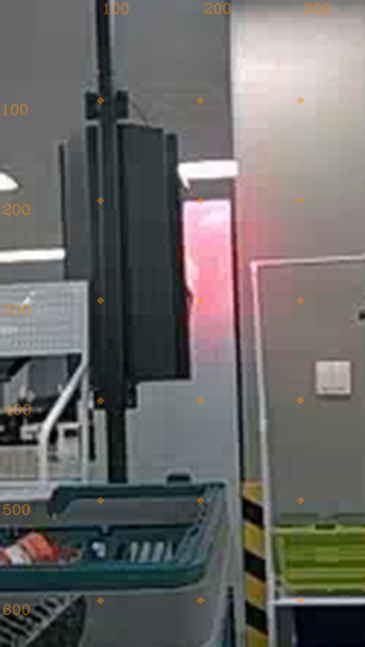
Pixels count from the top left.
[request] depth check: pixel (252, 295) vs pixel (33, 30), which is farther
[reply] pixel (33, 30)
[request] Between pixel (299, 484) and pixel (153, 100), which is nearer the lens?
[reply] pixel (299, 484)
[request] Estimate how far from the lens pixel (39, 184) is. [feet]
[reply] 15.8 ft
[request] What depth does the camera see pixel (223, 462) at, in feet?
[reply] 7.7 ft
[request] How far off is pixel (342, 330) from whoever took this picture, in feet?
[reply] 7.6 ft
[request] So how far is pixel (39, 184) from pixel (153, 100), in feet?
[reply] 5.4 ft
